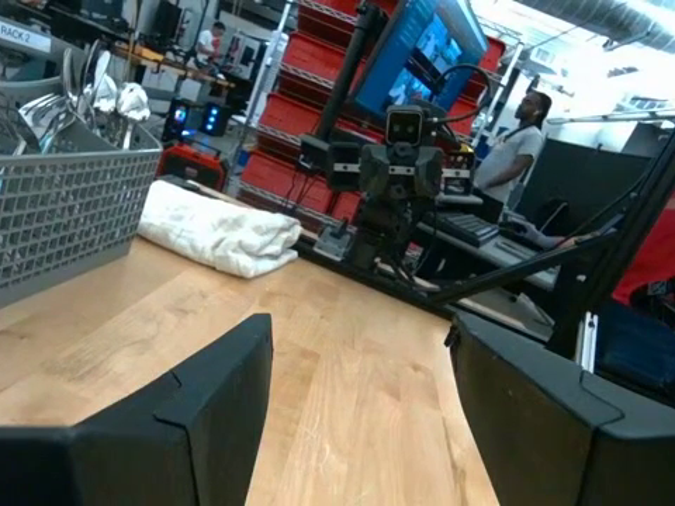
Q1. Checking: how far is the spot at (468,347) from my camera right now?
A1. 9.5 cm.

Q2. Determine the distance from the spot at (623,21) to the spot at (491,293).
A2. 440.4 cm.

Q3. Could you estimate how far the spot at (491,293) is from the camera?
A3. 90.5 cm.

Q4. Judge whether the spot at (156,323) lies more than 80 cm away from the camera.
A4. No.

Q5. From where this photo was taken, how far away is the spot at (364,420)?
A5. 41.3 cm.

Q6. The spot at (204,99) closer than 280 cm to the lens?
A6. No.

